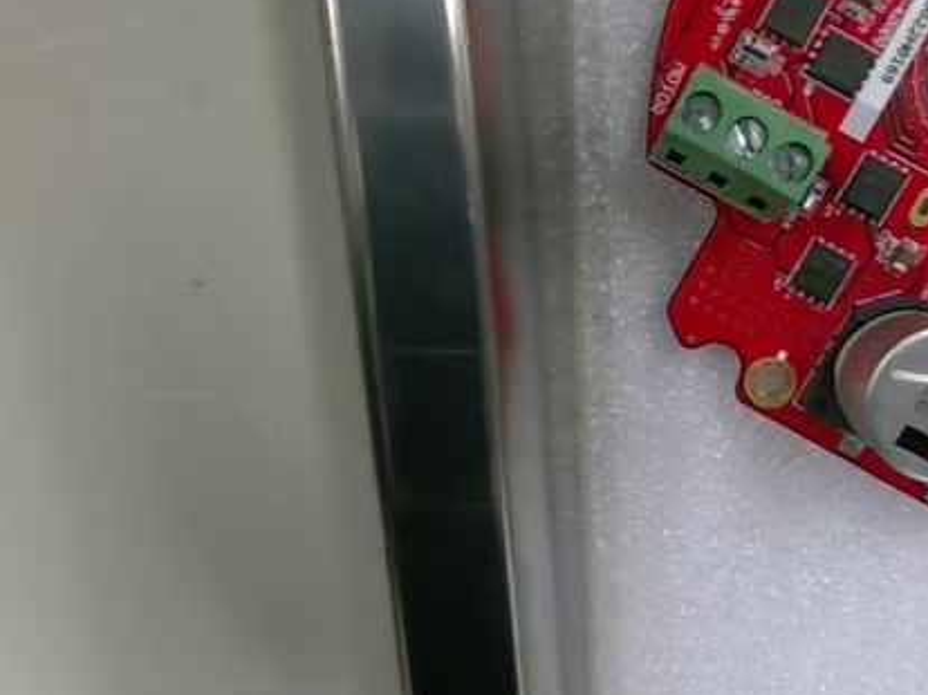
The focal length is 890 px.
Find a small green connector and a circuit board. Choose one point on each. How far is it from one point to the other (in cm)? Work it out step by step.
Small green connector: pixel (722, 137), depth ≈ 8.5 cm
Circuit board: pixel (794, 57), depth ≈ 9.4 cm
Offset across the image ≈ 1.5 cm
Depth offset = 9.4 - 8.5 = 0.9 cm
Straight-line distance = √(offset across the image² + depth offset²) = √(1.5² + 0.9²) = 1.7 cm
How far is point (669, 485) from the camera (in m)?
0.11
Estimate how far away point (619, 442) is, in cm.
10.8
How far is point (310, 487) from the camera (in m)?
0.11
